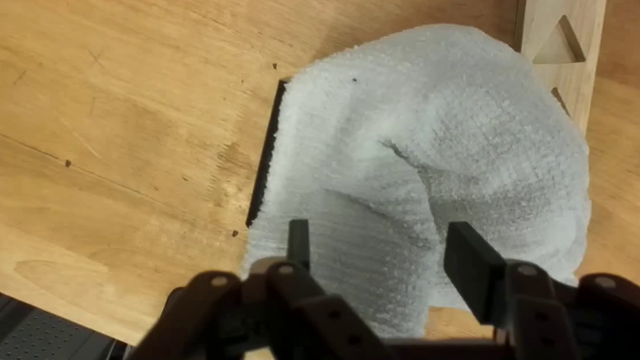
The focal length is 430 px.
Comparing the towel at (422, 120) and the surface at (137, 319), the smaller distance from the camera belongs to the towel at (422, 120).
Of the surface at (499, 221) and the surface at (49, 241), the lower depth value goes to the surface at (499, 221).
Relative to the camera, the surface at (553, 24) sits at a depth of 30.1 cm.
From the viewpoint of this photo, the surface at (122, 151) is 34.7 cm away.
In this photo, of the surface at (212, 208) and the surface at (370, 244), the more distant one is the surface at (212, 208).
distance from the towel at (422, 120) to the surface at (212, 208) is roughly 23.0 cm
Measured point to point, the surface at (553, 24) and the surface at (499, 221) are 18.6 cm apart.
